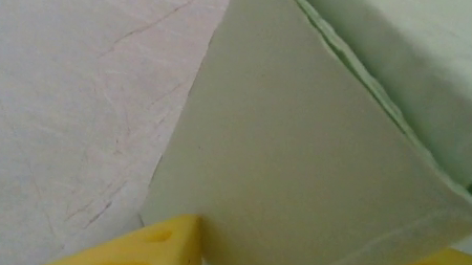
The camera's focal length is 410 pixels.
gap fingertips the paper box seen at (347, 175) (centimeters): 5.1
